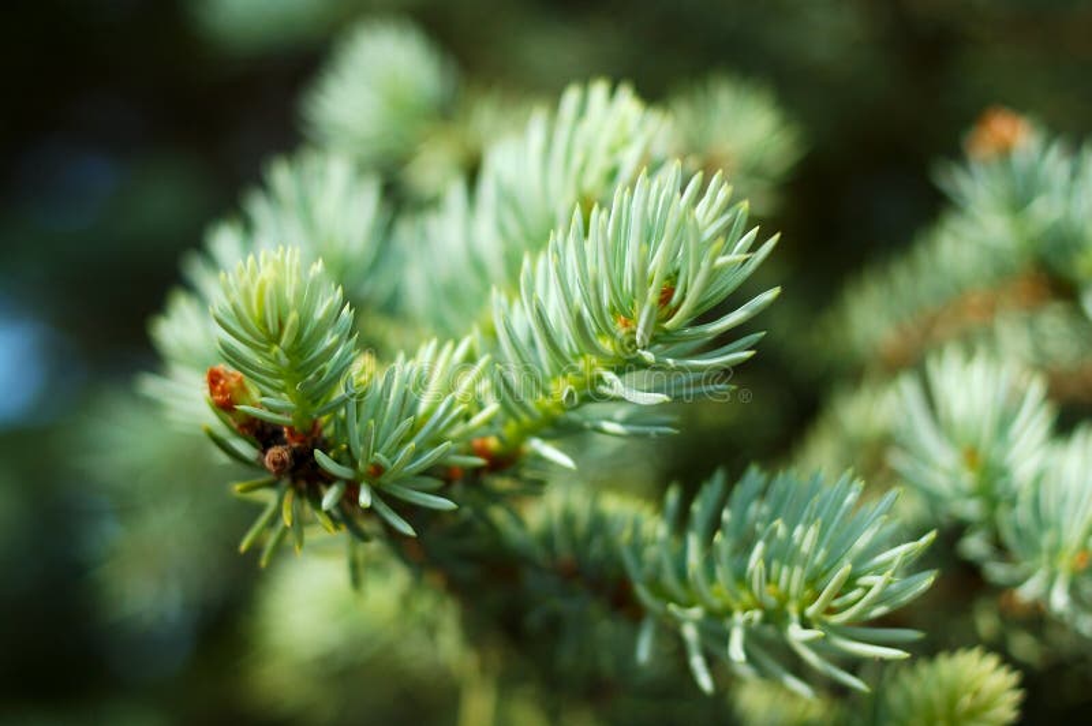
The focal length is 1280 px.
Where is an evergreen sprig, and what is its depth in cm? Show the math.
Pixel: (777, 577)
Edge pixels: (629, 572), (930, 583)
Size in pixels = √((930 − 629)² + (583 − 572)²) = 301 px
True size ≈ 6.0 cm
Depth = focal length × true size ÷ size in pixels = 1280 × 6.0 ÷ 301 = 25.5 cm
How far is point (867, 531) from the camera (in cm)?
24.4
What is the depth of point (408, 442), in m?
0.25
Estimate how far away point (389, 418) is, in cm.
24.4
